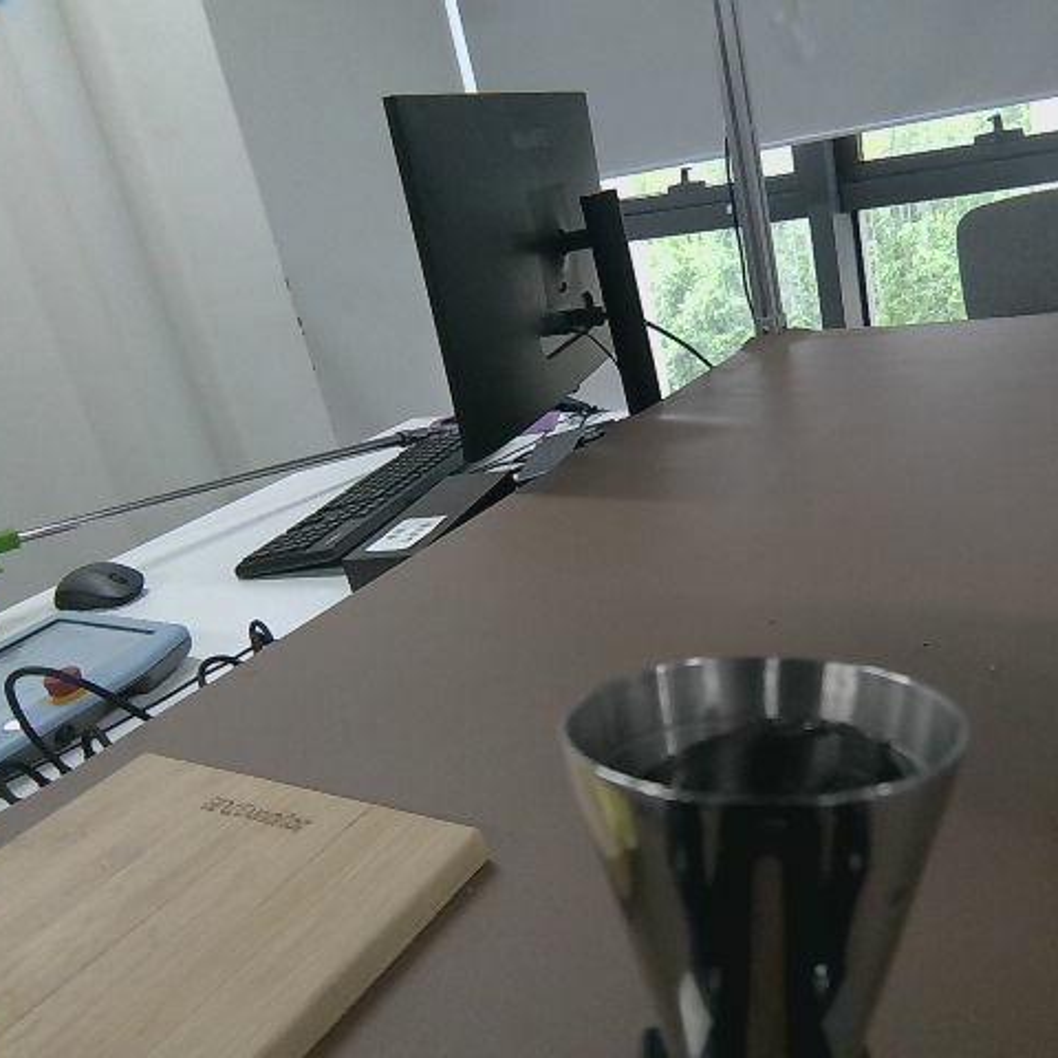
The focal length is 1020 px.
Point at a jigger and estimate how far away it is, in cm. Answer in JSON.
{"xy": [765, 825], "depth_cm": 10.0}
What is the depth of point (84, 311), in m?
2.383
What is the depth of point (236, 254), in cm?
225.8
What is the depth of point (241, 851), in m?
0.455
